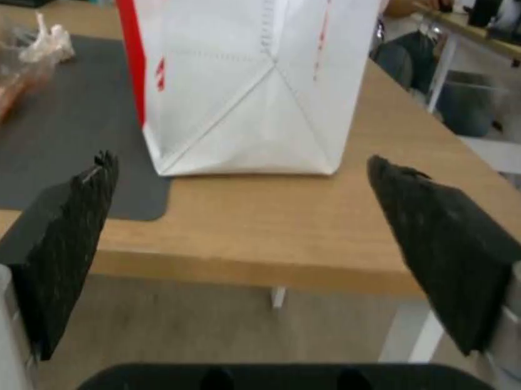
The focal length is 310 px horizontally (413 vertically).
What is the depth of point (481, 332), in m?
0.077
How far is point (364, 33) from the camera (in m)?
0.288
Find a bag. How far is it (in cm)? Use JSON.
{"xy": [248, 32], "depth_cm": 26.6}
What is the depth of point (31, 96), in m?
0.391
